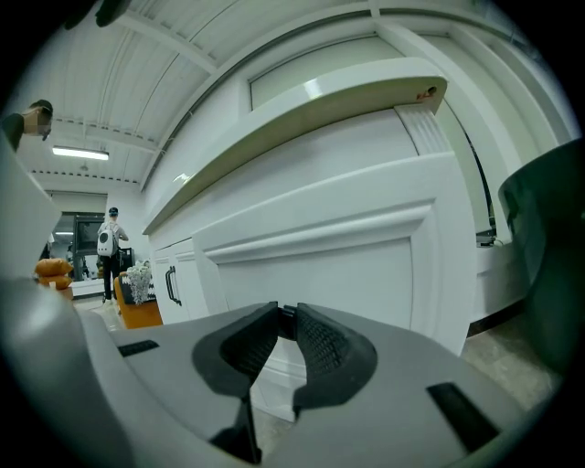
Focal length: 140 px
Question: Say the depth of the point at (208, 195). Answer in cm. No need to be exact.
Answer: 24 cm.

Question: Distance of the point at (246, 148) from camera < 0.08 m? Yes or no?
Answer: No.

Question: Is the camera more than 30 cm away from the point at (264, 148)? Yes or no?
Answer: No.

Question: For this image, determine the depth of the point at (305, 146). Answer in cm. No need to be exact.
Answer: Its depth is about 16 cm.

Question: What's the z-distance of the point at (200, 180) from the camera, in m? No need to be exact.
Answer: I'd estimate 0.22 m.

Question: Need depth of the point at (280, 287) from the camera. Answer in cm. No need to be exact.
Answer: Depth: 13 cm.

